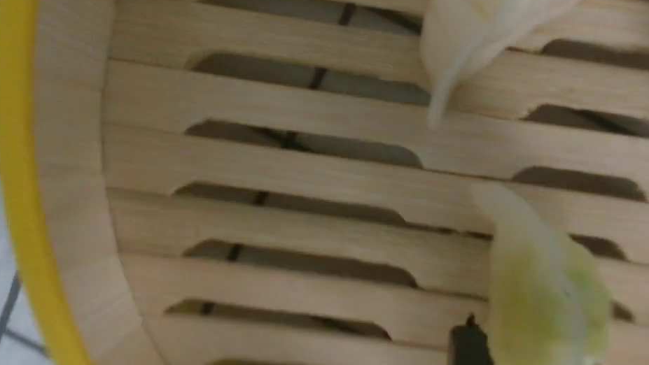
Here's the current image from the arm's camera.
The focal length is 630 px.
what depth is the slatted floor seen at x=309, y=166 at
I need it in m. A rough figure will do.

0.14 m.

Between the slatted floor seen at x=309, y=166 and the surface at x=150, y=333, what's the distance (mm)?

53 mm.

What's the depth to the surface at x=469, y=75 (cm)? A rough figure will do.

14 cm.

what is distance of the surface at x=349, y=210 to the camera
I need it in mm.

146 mm.

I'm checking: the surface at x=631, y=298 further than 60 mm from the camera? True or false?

True.

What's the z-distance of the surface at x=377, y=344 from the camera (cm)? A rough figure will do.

15 cm.

